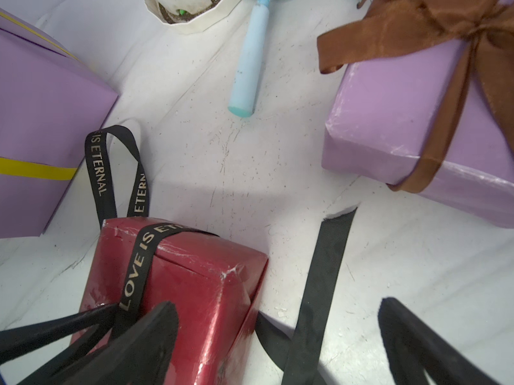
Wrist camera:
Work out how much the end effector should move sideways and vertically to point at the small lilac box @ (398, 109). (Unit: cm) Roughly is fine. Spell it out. Right seven centimetres / up seven centimetres
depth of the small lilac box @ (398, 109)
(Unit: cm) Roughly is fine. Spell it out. Twelve centimetres
